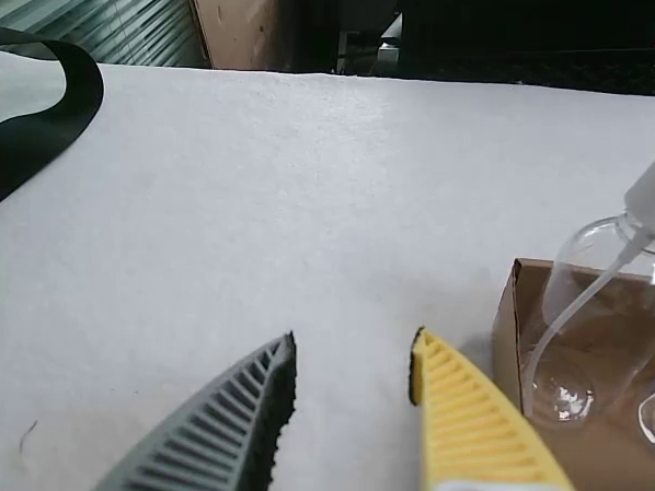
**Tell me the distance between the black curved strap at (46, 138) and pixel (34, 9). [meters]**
0.429 m.

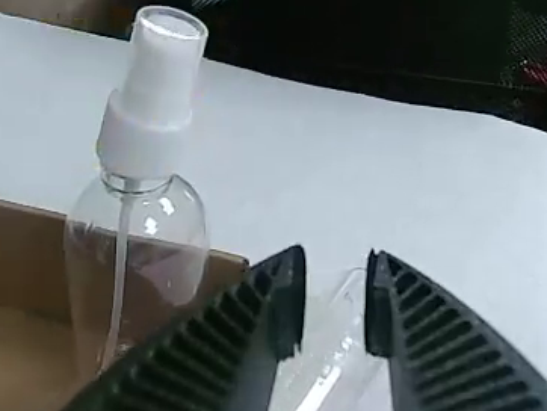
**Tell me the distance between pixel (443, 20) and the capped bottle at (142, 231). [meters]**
0.413 m.

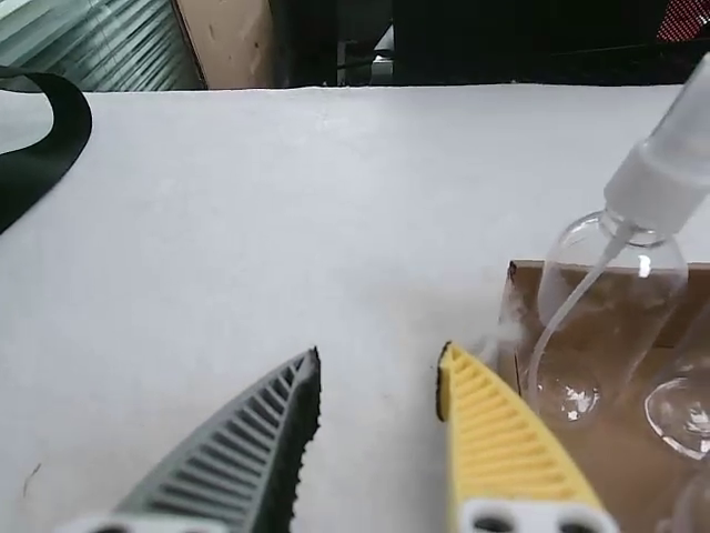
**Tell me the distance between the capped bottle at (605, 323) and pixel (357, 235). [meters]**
0.183 m.

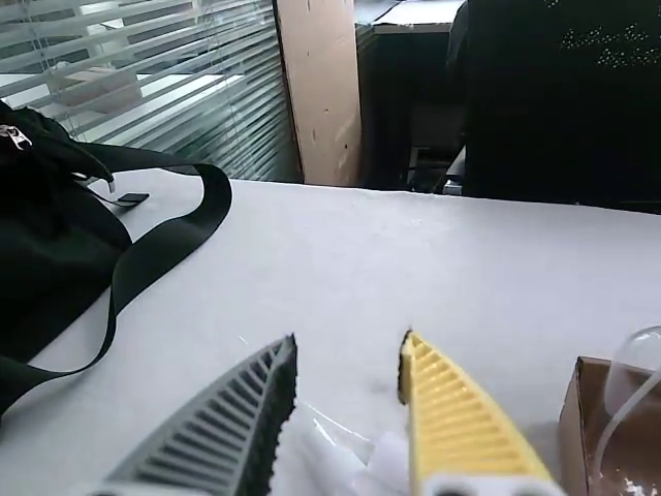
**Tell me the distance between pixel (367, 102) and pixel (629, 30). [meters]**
1.096 m.

